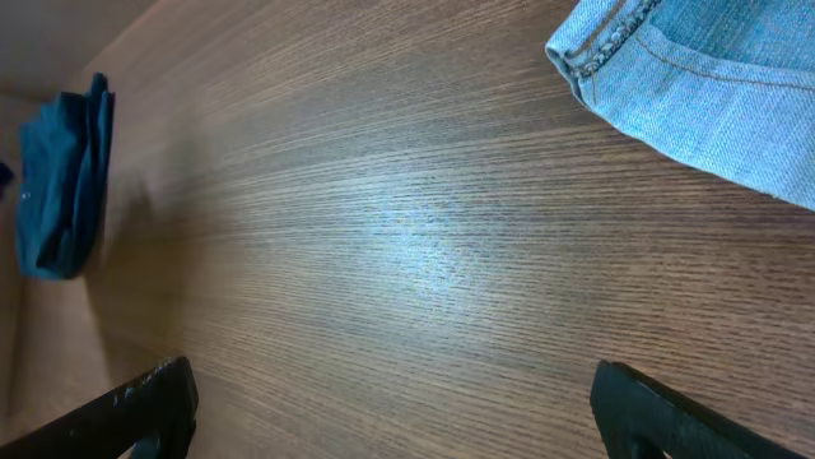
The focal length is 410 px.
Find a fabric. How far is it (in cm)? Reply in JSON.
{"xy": [66, 135], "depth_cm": 51.4}
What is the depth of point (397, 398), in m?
0.20
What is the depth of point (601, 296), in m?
0.15
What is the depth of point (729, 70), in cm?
12.7
